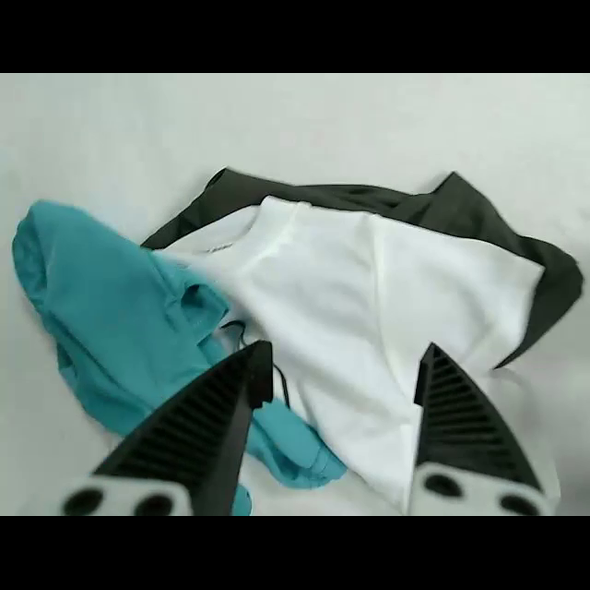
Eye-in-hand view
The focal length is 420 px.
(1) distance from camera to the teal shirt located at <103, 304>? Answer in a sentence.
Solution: The teal shirt located at <103, 304> appears at a camera distance of 0.274 m.
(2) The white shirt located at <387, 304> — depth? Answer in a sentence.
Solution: Relative to the camera, the white shirt located at <387, 304> sits at a depth of 0.298 m.
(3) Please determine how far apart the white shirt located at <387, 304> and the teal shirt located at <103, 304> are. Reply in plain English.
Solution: Straight-line distance, the white shirt located at <387, 304> to the teal shirt located at <103, 304>: 0.194 m.
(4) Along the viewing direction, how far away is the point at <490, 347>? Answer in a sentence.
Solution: From where the picture was taken, the point at <490, 347> is about 0.289 m away.
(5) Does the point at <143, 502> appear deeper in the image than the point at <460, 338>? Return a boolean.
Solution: false
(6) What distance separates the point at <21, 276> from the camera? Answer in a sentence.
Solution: The estimated depth of the point at <21, 276> from the camera is 0.300 m.
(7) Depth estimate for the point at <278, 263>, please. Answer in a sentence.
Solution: The camera sees the point at <278, 263> at a depth of 0.301 m.
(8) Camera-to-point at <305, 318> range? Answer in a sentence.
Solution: From the viewpoint of this photo, the point at <305, 318> is 0.301 m away.
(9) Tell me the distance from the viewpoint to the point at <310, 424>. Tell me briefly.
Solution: The depth of the point at <310, 424> is 0.302 m.
